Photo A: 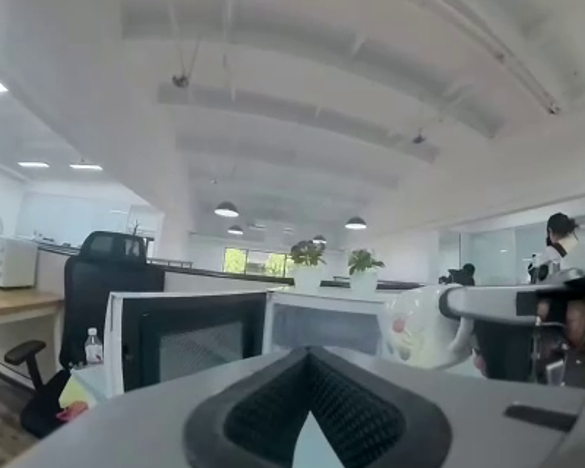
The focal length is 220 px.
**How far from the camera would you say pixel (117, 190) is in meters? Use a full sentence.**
The camera is separated from pixel (117, 190) by 4.07 metres.

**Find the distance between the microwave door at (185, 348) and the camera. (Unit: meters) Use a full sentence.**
From the lens, the microwave door at (185, 348) is about 0.34 metres away.

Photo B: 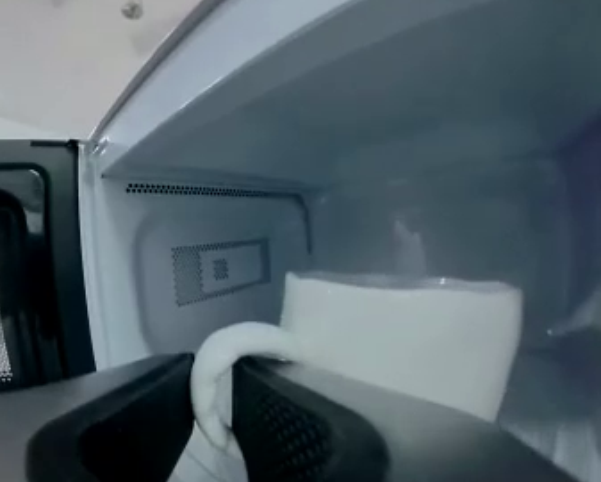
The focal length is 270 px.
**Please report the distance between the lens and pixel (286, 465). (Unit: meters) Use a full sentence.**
The picture puts pixel (286, 465) at a depth of 0.08 metres.

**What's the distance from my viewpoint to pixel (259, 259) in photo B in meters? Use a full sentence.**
In camera coordinates, pixel (259, 259) in photo B has a depth of 0.31 metres.

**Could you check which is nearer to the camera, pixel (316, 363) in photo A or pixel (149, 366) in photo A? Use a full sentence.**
Depth-wise, of pixel (316, 363) in photo A and pixel (149, 366) in photo A, the nearer is pixel (316, 363) in photo A.

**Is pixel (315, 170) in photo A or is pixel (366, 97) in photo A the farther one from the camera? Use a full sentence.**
Looking at pixel (315, 170) in photo A and pixel (366, 97) in photo A, the one further back is pixel (315, 170) in photo A.

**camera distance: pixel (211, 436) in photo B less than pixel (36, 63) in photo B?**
yes

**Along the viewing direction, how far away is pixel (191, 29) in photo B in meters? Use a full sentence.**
The distance from the camera to pixel (191, 29) in photo B is 0.08 metres.

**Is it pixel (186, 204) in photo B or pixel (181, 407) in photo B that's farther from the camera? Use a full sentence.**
Given pixel (186, 204) in photo B and pixel (181, 407) in photo B, the farther one from the lens is pixel (186, 204) in photo B.

